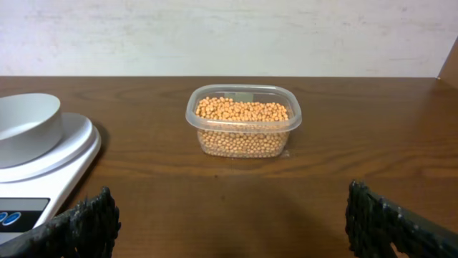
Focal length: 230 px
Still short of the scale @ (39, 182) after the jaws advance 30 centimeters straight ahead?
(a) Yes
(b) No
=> b
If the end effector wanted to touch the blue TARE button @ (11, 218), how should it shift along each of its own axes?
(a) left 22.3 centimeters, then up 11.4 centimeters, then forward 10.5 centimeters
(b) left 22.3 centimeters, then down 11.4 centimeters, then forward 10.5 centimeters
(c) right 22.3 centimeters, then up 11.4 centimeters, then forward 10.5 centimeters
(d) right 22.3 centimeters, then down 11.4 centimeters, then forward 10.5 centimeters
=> b
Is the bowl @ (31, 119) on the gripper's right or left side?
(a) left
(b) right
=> a
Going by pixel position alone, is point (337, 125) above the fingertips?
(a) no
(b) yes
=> b
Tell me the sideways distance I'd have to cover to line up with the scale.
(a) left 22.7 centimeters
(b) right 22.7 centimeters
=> a
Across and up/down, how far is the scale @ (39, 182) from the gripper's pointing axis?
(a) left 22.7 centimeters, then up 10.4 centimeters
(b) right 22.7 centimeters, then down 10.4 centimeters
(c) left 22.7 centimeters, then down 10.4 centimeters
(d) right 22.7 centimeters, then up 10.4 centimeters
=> c
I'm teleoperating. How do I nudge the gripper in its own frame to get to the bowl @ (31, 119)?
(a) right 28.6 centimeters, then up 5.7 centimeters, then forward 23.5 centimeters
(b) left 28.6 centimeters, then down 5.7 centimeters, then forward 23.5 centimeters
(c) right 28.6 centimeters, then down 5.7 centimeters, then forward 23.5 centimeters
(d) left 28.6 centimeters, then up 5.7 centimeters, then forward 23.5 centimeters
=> b
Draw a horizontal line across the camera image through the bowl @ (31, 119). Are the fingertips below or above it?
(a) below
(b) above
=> a
